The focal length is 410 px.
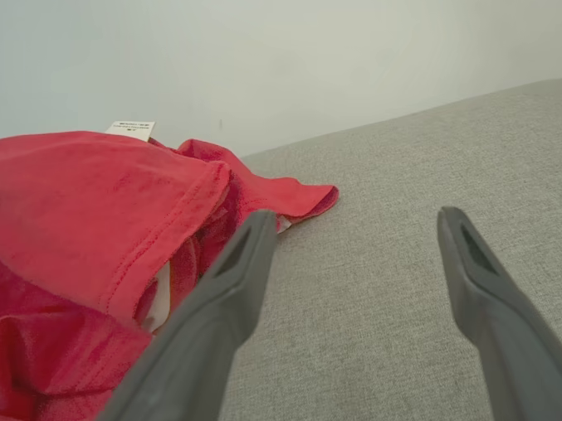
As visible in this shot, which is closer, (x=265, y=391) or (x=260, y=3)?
(x=265, y=391)

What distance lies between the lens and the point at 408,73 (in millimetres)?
568

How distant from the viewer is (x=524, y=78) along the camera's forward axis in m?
0.550

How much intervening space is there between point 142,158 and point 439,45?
0.468 metres

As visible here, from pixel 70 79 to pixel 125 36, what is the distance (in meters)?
0.101

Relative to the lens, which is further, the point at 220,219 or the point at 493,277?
the point at 220,219

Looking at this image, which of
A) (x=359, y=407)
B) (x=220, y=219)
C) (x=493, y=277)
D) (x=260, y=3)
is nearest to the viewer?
(x=493, y=277)

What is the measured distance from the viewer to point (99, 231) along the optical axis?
8.78 inches

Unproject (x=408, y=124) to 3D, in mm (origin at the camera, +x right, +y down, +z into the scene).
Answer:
(137, -94, 424)

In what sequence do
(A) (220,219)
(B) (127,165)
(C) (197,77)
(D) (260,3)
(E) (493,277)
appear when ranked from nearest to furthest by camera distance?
1. (E) (493,277)
2. (B) (127,165)
3. (A) (220,219)
4. (D) (260,3)
5. (C) (197,77)

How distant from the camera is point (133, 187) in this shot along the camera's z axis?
0.240 meters

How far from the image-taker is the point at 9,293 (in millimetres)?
237

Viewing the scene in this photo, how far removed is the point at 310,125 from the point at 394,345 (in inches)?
18.41

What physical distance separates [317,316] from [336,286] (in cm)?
2.3

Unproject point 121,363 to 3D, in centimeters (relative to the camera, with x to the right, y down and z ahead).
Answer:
(-8.1, 8.1, 23.5)

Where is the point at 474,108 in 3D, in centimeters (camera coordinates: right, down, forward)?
(20.7, -11.2, 40.6)

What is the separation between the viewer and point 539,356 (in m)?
0.060

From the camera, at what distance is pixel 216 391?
0.077 meters

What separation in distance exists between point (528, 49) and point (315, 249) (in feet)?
1.630

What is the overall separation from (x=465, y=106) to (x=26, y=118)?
60.2 cm

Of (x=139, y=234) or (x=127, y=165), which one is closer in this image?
(x=139, y=234)

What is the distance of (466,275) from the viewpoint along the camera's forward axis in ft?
0.262

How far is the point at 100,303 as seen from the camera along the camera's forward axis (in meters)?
0.204
